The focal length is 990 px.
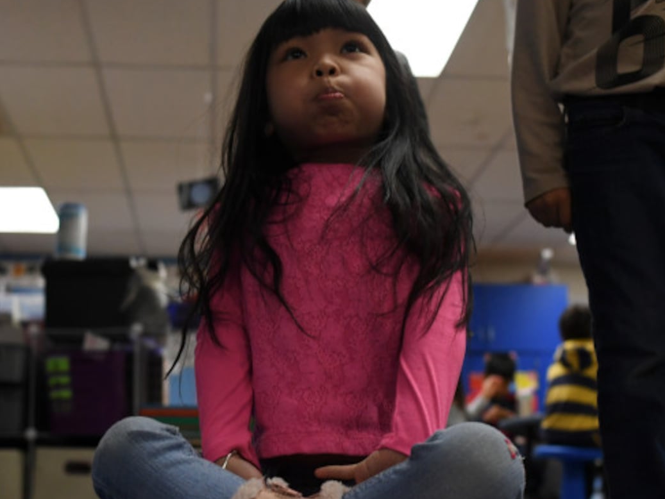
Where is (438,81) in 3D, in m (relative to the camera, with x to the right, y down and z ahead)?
(0.53, -0.83, 4.91)

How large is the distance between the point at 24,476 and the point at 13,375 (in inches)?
15.3

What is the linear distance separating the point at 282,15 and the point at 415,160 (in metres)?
0.25

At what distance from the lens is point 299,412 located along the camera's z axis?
108cm

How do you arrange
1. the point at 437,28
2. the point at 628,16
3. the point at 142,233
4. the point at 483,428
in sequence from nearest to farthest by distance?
the point at 483,428 < the point at 628,16 < the point at 437,28 < the point at 142,233

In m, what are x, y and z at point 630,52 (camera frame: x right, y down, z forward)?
(0.40, -0.26, 1.32)

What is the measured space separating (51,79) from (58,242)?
969mm

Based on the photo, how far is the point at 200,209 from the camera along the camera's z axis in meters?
1.44

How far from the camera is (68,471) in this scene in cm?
376

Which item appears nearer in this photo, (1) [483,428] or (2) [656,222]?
(1) [483,428]

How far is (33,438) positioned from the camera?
3.86 meters

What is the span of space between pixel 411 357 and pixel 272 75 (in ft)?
1.31

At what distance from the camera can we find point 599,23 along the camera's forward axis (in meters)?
1.37

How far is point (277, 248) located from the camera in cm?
117

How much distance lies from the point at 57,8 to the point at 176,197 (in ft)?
9.13

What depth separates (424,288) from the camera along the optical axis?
3.63 ft

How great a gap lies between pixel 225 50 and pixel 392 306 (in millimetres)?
3623

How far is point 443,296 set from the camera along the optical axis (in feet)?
3.62

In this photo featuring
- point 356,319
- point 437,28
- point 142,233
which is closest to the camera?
point 356,319

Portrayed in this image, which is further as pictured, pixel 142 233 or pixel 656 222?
pixel 142 233

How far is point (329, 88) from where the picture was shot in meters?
1.16

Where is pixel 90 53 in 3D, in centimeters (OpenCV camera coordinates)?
(-110, -90, 459)

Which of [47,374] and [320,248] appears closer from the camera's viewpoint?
[320,248]
